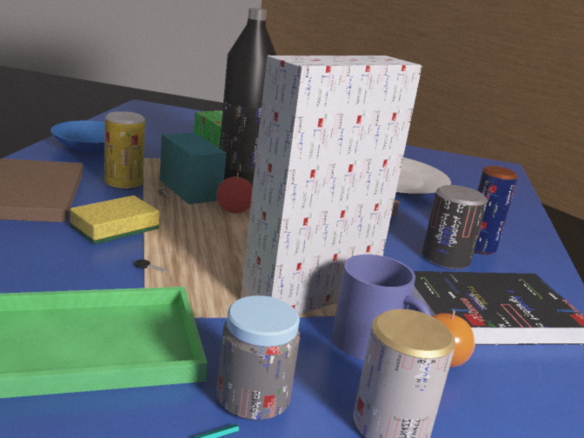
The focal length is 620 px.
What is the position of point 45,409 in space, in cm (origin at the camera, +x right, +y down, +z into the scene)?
(-22.3, 17.3, 55.7)

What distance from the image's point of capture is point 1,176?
0.99 metres

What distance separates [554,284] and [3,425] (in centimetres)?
75.8

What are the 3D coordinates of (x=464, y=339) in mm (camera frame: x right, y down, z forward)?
(185, 129, 676)

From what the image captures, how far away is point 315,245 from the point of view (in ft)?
2.40

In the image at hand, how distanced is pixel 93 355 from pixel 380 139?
39.6 centimetres

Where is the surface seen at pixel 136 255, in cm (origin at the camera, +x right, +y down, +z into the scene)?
(-21.3, 5.1, 84.9)

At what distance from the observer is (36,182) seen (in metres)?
0.99

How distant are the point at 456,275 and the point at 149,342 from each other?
43.3 cm

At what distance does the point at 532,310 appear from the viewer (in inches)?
31.44

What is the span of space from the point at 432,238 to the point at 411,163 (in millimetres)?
468

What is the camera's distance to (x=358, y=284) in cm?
66.8

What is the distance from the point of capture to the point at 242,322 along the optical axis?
55.2cm

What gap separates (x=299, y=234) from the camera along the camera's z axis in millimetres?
705

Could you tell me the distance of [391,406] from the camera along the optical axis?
549 mm

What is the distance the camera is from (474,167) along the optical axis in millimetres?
1459

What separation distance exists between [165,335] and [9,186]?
448 millimetres

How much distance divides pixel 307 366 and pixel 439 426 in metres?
0.15
